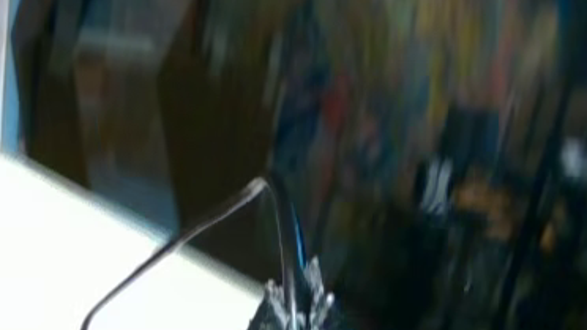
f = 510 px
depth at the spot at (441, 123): 1.49 metres.
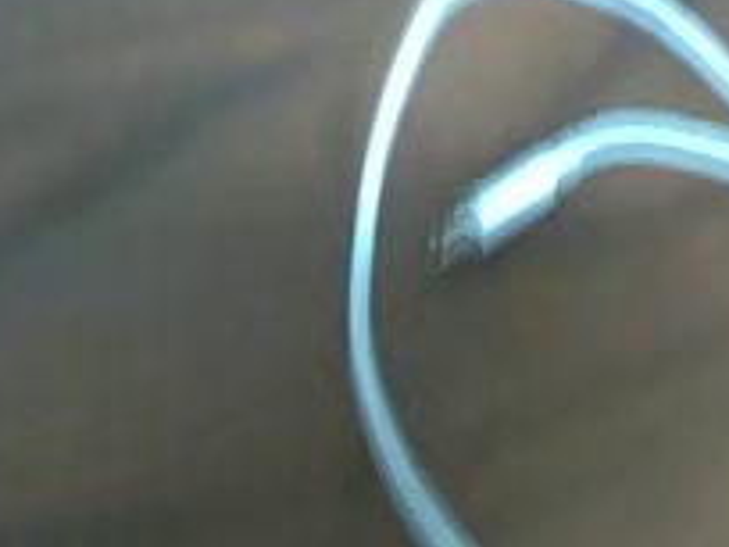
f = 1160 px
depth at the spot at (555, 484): 0.19 metres.
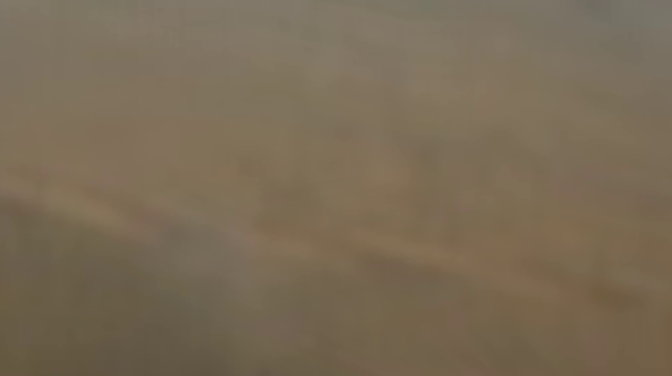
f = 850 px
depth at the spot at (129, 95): 0.37 metres.
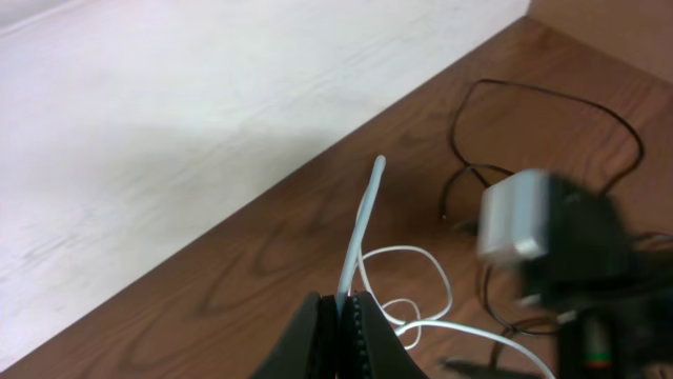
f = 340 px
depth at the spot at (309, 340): 0.07 metres.
